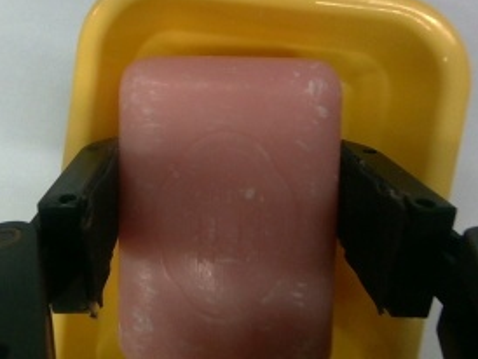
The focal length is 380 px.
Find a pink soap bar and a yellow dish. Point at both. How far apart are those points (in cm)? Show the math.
Pink soap bar: at (231, 119), depth ~ 7.4 cm
Yellow dish: at (171, 13), depth ~ 9.8 cm
Gap across the image ~ 3.2 cm
Depth gap = 9.8 - 7.4 = 2.4 cm
Straight-line distance = sqrt(gap across the image**2 + depth gap**2) = sqrt(3.2**2 + 2.4**2) = 4.0 cm
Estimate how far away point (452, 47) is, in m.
0.085
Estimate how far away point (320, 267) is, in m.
0.075
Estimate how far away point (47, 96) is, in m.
0.133
